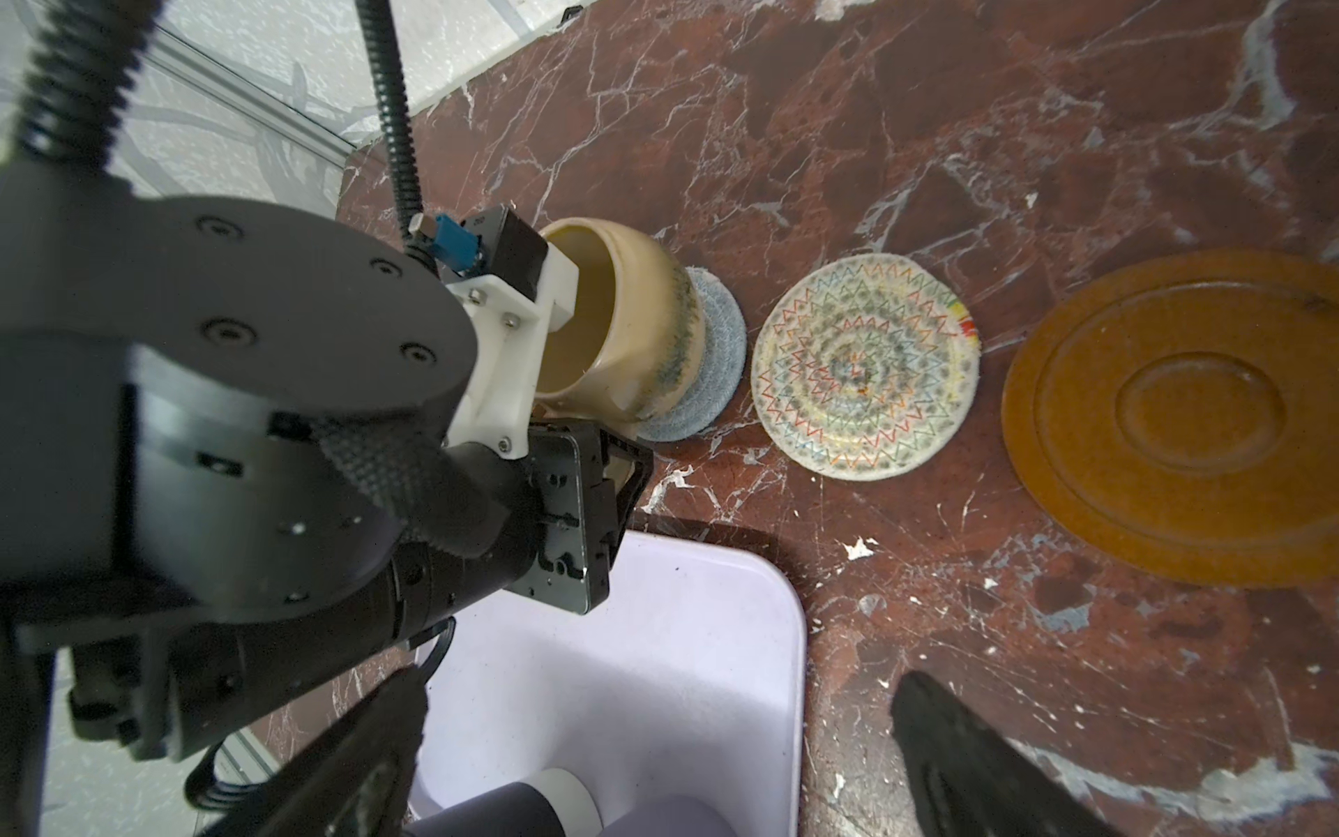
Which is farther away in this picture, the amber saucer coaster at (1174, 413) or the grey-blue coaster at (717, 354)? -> The grey-blue coaster
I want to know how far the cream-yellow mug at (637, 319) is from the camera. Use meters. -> ~0.217 meters
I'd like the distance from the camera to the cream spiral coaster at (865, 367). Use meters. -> ~0.232 meters
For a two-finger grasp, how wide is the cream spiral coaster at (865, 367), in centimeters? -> ~10.7 centimeters
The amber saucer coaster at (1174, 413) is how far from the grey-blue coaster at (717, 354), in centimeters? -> ~18.8 centimeters
